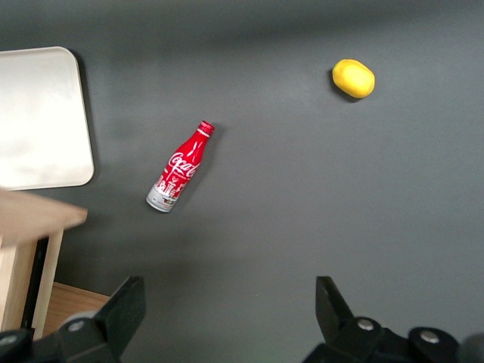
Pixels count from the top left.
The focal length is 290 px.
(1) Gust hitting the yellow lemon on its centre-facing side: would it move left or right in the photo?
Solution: right
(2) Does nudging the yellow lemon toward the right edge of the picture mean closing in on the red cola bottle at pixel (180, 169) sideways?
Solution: no
